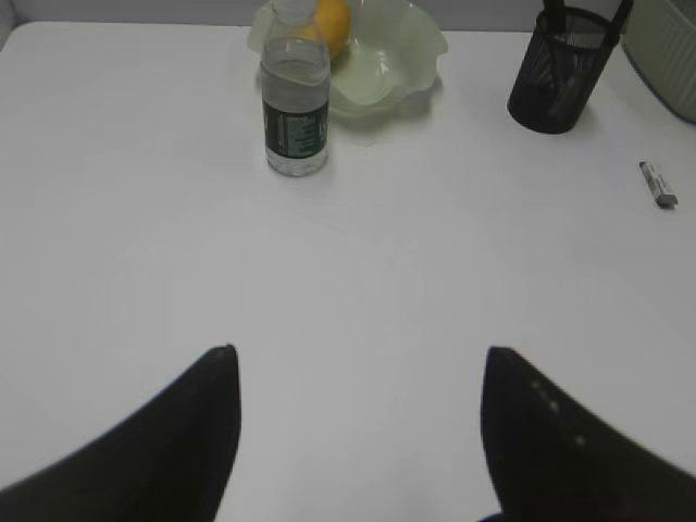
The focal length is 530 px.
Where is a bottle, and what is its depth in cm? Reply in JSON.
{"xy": [296, 64], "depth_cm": 42.9}
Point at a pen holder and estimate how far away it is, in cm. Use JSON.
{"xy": [559, 86], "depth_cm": 54.0}
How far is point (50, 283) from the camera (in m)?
0.417
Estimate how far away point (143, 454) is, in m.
0.076
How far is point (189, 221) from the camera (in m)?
0.466
